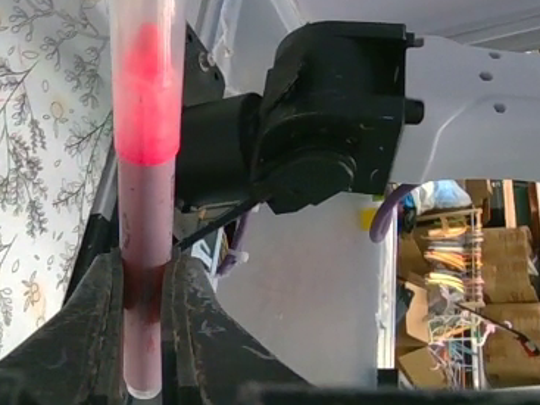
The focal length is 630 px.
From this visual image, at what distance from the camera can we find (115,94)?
0.350ft

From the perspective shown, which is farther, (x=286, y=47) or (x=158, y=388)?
(x=286, y=47)

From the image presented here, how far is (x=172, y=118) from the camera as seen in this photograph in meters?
0.111

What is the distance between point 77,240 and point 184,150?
8.5 cm

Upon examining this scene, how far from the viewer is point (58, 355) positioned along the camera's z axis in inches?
3.21

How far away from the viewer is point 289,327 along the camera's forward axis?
1.808ft

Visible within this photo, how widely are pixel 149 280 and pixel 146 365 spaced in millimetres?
19

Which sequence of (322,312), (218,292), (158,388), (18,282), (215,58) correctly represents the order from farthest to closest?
(322,312), (215,58), (218,292), (18,282), (158,388)

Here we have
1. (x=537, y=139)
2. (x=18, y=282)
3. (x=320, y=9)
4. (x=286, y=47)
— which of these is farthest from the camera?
(x=320, y=9)

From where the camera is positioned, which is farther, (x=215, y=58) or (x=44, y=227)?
(x=215, y=58)

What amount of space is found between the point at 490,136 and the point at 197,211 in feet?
0.580

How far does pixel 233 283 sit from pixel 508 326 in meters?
3.389

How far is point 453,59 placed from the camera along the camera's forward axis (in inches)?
12.89

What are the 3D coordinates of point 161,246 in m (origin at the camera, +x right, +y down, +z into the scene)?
(-0.022, 0.009, 0.127)

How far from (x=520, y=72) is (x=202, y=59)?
21.2 cm

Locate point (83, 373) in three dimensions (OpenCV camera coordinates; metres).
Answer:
(-0.023, 0.021, 0.076)

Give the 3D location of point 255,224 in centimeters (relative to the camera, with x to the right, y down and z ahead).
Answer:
(-1.4, 1.8, 51.4)

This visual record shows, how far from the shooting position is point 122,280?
120mm

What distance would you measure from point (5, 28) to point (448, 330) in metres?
3.150

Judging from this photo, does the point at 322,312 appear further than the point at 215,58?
Yes

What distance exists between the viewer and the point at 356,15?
2.288 ft

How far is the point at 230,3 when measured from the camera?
522mm

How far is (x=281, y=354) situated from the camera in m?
0.532
